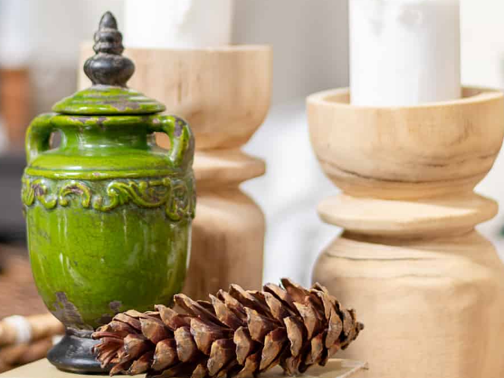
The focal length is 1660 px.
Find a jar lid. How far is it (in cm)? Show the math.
Location: (108, 81)
Endpoints: (107, 11), (110, 115)
Size in pixels = sqrt((110 - 107)**2 + (115 - 11)**2) = 104 px
Actual size ~ 6.5 cm
Depth = focal length * actual size / size in pixels = 1660 * 6.5 / 104 = 103.8 cm
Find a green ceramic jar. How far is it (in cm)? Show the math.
Location: (107, 201)
Endpoints: (92, 372), (113, 19)
Size in pixels = sqrt((113 - 92)**2 + (372 - 19)**2) = 354 px
Actual size ~ 21.4 cm
Depth = focal length * actual size / size in pixels = 1660 * 21.4 / 354 = 100.4 cm
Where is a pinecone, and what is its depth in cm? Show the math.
Location: (229, 334)
Endpoints: (95, 350), (359, 323)
Size in pixels = sqrt((359 - 95)**2 + (350 - 323)**2) = 265 px
Actual size ~ 15.2 cm
Depth = focal length * actual size / size in pixels = 1660 * 15.2 / 265 = 95.2 cm
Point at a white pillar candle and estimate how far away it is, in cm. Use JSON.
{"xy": [403, 25], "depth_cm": 105.0}
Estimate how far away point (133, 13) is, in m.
1.164
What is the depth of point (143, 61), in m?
1.119
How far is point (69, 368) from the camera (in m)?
1.005
